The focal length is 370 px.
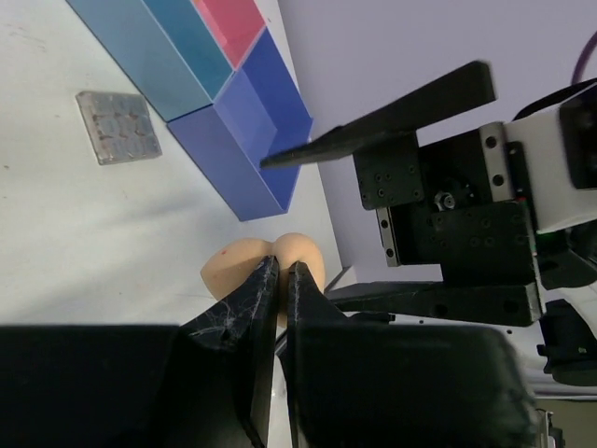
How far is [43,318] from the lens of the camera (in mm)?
271

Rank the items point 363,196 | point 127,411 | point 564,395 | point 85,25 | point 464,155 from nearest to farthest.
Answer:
point 127,411, point 464,155, point 363,196, point 85,25, point 564,395

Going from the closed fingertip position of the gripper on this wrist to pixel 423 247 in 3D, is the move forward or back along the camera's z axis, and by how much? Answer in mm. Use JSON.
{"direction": "forward", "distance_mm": 80}

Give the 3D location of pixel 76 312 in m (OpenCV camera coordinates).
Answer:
(-0.180, 0.068, 0.293)

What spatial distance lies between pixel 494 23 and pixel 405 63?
0.17 metres

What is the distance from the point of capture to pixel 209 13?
523mm

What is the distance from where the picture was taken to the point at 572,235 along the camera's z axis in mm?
241

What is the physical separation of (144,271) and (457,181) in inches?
11.54

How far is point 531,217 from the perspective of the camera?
0.615 ft

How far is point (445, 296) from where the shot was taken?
19.1cm

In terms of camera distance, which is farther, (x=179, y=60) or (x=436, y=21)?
(x=436, y=21)

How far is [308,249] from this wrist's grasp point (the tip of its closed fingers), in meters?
0.01

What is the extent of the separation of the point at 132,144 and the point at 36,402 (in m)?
0.37

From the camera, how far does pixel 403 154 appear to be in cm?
22.1

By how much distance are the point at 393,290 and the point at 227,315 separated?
5.21 inches

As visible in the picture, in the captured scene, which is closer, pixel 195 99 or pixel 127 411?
pixel 127 411

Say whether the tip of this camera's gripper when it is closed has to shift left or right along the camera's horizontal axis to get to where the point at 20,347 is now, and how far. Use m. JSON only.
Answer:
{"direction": "left", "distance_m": 0.019}

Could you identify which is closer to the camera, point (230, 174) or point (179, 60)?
point (179, 60)

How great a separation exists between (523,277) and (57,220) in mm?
327

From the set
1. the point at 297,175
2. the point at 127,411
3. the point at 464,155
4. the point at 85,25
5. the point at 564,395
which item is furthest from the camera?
the point at 564,395

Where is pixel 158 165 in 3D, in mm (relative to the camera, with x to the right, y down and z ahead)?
(-153, -67, 397)

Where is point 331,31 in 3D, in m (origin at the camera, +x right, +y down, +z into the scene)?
(0.070, -0.413, 0.768)

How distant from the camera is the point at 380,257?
0.84 m

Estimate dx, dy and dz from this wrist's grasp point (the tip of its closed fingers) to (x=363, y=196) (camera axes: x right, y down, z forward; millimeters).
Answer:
(50, -38, 100)

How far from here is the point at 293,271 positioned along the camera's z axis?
0.420 feet

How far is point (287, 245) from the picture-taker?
0.489 feet

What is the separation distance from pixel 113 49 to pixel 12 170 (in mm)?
162
